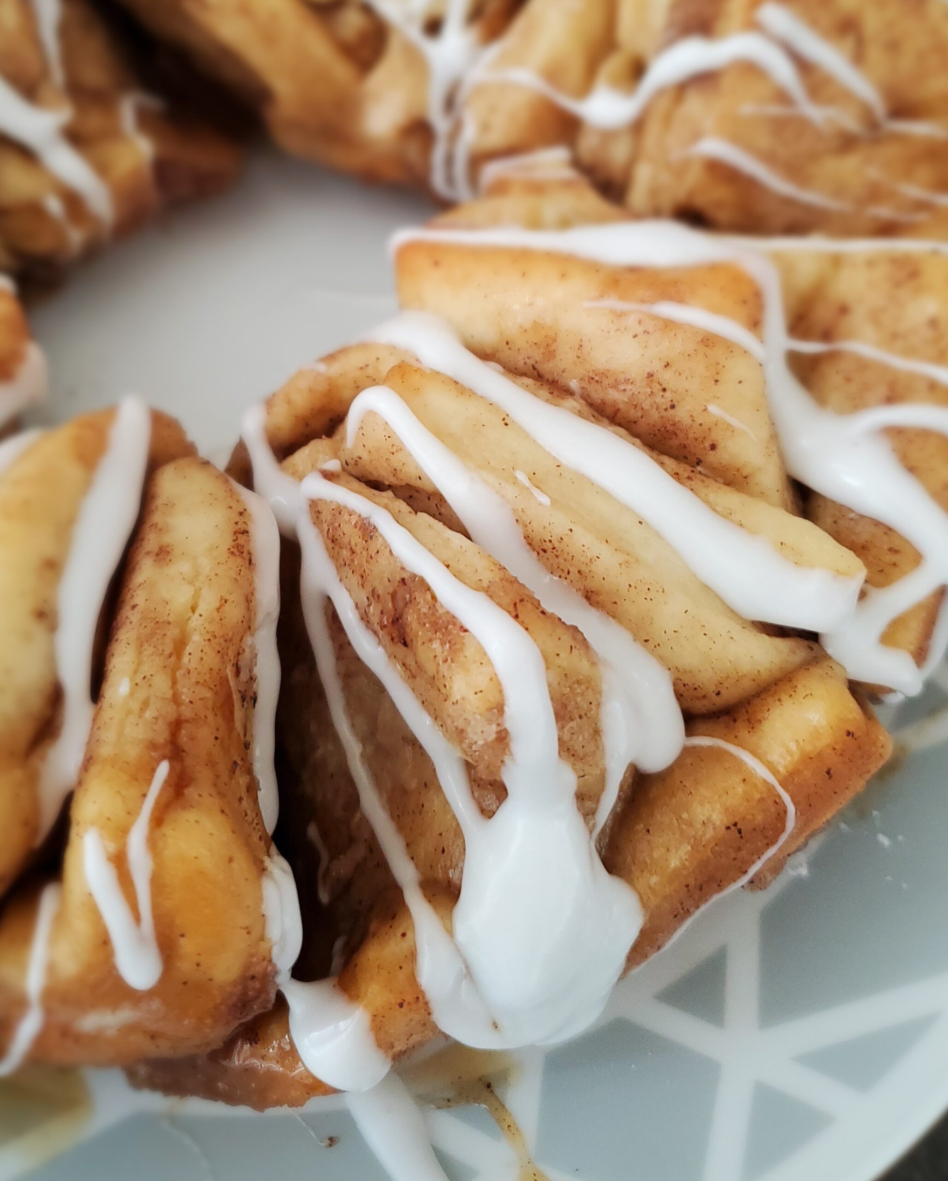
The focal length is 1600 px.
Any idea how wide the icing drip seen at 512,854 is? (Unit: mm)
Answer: 22 millimeters.
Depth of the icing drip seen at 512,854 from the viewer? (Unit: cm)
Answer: 17.4 centimeters.
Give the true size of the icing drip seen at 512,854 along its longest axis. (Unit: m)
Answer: 0.067 meters.
